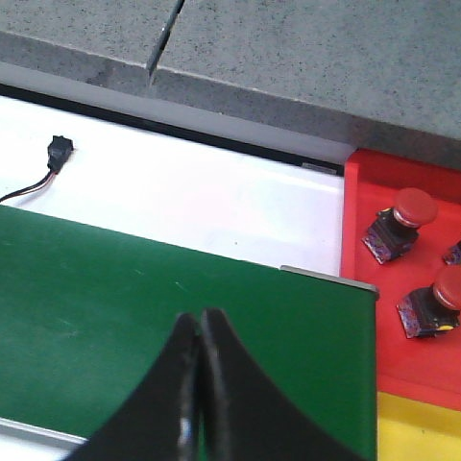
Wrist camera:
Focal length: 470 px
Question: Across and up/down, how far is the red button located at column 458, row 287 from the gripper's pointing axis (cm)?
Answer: Go 20.1 cm to the right and 10.6 cm down.

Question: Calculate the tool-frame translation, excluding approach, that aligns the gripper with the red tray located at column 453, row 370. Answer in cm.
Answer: To line the gripper up with the red tray located at column 453, row 370 in its own frame, it should move 21.8 cm to the right and 19.2 cm down.

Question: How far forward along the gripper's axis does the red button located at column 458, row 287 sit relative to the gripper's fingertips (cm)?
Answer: The red button located at column 458, row 287 is 22.3 cm ahead.

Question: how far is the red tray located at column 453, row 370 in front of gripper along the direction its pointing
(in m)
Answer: About 0.233 m.

